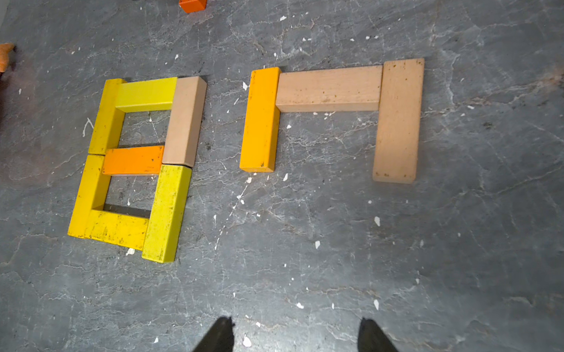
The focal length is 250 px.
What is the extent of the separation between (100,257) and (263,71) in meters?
0.266

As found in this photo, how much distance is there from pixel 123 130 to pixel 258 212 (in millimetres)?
217

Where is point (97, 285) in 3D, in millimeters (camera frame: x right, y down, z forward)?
(-205, 114, 289)

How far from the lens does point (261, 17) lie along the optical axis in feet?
0.922

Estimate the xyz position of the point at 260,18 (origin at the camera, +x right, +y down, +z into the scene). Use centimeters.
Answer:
(-2.2, -16.0, 28.1)

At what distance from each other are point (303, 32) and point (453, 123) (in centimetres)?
16.3

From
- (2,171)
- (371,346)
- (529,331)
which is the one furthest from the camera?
(2,171)

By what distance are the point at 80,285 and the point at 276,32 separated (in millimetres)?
344

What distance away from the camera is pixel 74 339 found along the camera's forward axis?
28.5 cm

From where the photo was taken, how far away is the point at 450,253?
0.543 ft

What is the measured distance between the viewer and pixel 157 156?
275 mm

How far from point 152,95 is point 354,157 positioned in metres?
0.236

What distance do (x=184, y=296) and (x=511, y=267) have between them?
26.5cm

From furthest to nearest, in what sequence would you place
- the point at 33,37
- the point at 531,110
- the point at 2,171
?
1. the point at 33,37
2. the point at 2,171
3. the point at 531,110

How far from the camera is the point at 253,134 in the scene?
0.763ft

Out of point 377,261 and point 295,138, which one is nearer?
point 377,261

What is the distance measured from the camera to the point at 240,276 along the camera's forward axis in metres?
0.223

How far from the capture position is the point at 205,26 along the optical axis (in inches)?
12.28

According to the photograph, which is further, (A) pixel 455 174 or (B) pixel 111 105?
(B) pixel 111 105

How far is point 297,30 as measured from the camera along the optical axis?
0.851 ft

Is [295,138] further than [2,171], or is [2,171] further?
[2,171]

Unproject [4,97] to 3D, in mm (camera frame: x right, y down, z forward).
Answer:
(-477, -126, 470)

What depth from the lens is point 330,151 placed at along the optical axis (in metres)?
0.217
